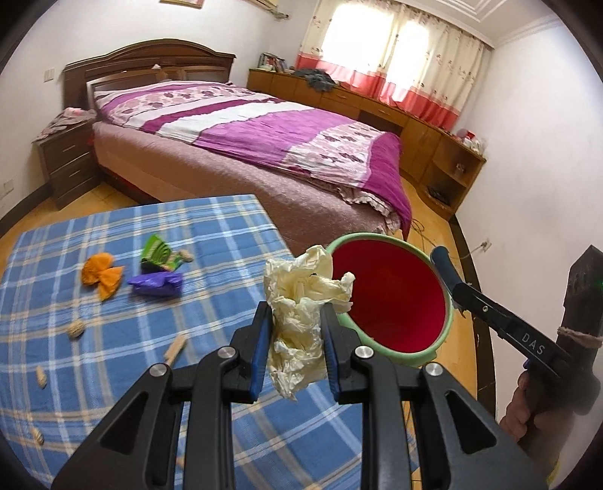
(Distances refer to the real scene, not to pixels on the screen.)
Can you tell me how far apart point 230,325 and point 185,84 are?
7.467ft

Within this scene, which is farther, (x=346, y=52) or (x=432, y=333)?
(x=346, y=52)

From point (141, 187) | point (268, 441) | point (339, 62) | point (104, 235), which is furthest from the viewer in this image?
point (339, 62)

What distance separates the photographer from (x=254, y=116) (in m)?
1.249

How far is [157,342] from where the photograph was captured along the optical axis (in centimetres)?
21.1

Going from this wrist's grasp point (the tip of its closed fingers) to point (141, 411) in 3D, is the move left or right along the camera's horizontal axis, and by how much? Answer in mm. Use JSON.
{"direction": "left", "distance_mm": 49}

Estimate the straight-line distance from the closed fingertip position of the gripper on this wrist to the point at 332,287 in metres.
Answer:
0.025

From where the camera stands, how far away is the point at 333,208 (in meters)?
0.721

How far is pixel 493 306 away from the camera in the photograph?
135 millimetres

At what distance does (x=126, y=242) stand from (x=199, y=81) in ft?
7.667

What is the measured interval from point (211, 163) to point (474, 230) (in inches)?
77.14

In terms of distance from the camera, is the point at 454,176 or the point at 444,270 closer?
the point at 444,270

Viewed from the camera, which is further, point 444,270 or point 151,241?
point 151,241

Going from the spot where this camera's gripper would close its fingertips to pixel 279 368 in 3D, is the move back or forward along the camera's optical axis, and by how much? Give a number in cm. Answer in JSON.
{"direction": "back", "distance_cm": 2.9}

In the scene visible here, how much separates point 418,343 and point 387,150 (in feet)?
3.821

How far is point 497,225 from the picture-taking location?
1.214 metres

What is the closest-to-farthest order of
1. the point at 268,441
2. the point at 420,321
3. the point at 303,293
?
the point at 303,293
the point at 268,441
the point at 420,321

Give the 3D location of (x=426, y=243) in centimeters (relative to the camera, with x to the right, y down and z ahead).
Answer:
(99.0, -4.3, 161.5)

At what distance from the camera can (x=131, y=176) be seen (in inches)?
39.15

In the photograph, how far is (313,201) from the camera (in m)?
0.732

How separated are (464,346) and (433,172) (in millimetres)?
2012

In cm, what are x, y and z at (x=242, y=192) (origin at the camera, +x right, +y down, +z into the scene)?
(-19.7, -20.1, 78.1)

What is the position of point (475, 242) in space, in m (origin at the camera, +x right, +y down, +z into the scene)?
(1.419, -0.056, 1.463)

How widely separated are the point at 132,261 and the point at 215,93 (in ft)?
6.679

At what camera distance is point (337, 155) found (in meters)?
0.902

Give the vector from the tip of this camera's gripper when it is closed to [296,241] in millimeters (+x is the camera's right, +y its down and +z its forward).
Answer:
(-7, -60, 673)

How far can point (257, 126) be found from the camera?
1071 millimetres
